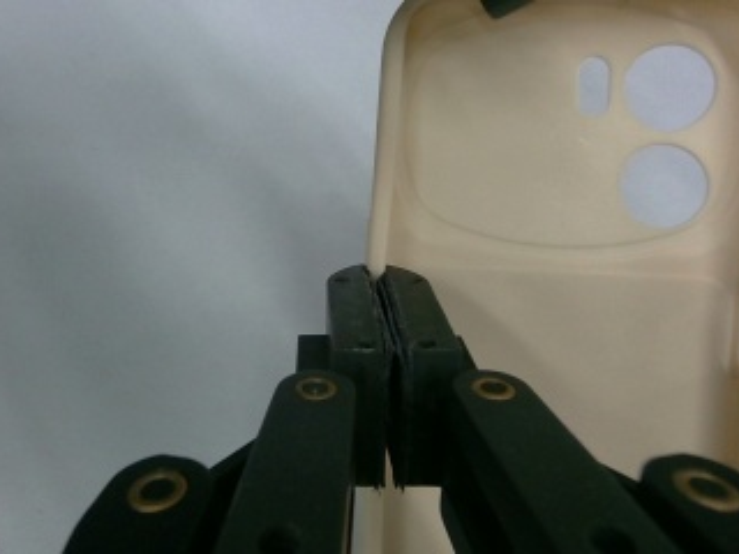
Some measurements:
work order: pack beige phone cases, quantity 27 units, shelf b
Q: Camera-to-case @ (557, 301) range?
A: 4.2 inches.
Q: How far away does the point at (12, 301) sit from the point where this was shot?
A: 6.4 inches.
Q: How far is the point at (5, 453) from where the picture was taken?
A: 5.8 inches.
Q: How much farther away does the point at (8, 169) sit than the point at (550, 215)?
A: 2.7 inches.
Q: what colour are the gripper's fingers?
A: the gripper's fingers are black.
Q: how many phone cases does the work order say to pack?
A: the work order says to pack 27 units.
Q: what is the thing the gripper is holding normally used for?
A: protecting a phone
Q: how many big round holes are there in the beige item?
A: two round holes
